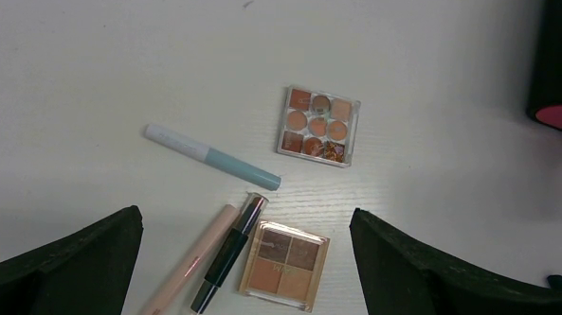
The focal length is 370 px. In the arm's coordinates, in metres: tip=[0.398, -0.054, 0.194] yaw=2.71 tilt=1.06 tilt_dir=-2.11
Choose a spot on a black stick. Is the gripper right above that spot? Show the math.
Black stick: pixel (227, 258)
Where the gripper would land: (215, 227)
Offset right in the picture ≈ 0.011 m
Offset up in the picture ≈ -0.027 m
Picture right, in the arm's axes = (cos(yaw), sin(yaw)) = (cos(2.71), sin(2.71)) = (-0.908, 0.418)
Picture up, in the arm's axes = (-sin(yaw), cos(yaw)) = (-0.418, -0.908)
Move = offset right × picture right + offset up × picture up = 0.011 × (-0.908, 0.418) + (-0.027) × (-0.418, -0.908) = (0.001, 0.029) m
Target = tip + move = (0.398, -0.054) + (0.001, 0.029) = (0.399, -0.025) m
Distance to move = √(0.001² + 0.029²) = 0.029 m
Lined up (within 0.02 m)? 0.029 ≥ 0.02, so no
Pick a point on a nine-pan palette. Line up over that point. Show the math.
Nine-pan palette: pixel (319, 126)
Where the gripper would land: (215, 227)
Offset right in the picture ≈ 0.096 m
Offset up in the picture ≈ 0.093 m
Picture right, in the arm's axes = (cos(yaw), sin(yaw)) = (cos(2.71), sin(2.71)) = (-0.908, 0.418)
Picture up, in the arm's axes = (-sin(yaw), cos(yaw)) = (-0.418, -0.908)
Move = offset right × picture right + offset up × picture up = 0.096 × (-0.908, 0.418) + 0.093 × (-0.418, -0.908) = (-0.126, -0.044) m
Target = tip + move = (0.398, -0.054) + (-0.126, -0.044) = (0.272, -0.098) m
Distance to move = √((-0.126)² + (-0.044)²) = 0.133 m
Lined up before the move (within 0.02 m)? 0.133 ≥ 0.02, so no
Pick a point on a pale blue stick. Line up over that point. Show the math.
Pale blue stick: pixel (210, 157)
Where the gripper would land: (215, 227)
Offset right in the picture ≈ -0.005 m
Offset up in the picture ≈ 0.059 m
Picture right, in the arm's axes = (cos(yaw), sin(yaw)) = (cos(2.71), sin(2.71)) = (-0.908, 0.418)
Picture up, in the arm's axes = (-sin(yaw), cos(yaw)) = (-0.418, -0.908)
Move = offset right × picture right + offset up × picture up = -0.005 × (-0.908, 0.418) + 0.059 × (-0.418, -0.908) = (-0.020, -0.056) m
Target = tip + move = (0.398, -0.054) + (-0.020, -0.056) = (0.378, -0.110) m
Distance to move = √((-0.020)² + (-0.056)²) = 0.059 m
Lined up before the move (within 0.02 m)? 0.059 ≥ 0.02, so no
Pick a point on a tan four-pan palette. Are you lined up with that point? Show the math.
Tan four-pan palette: pixel (284, 265)
Where the gripper would land: (215, 227)
Offset right in the picture ≈ 0.062 m
Offset up in the picture ≈ -0.033 m
Picture right, in the arm's axes = (cos(yaw), sin(yaw)) = (cos(2.71), sin(2.71)) = (-0.908, 0.418)
Picture up, in the arm's axes = (-sin(yaw), cos(yaw)) = (-0.418, -0.908)
Move = offset right × picture right + offset up × picture up = 0.062 × (-0.908, 0.418) + (-0.033) × (-0.418, -0.908) = (-0.043, 0.056) m
Target = tip + move = (0.398, -0.054) + (-0.043, 0.056) = (0.355, 0.002) m
Distance to move = √((-0.043)² + 0.056²) = 0.071 m
Lined up (within 0.02 m)? 0.071 ≥ 0.02, so no
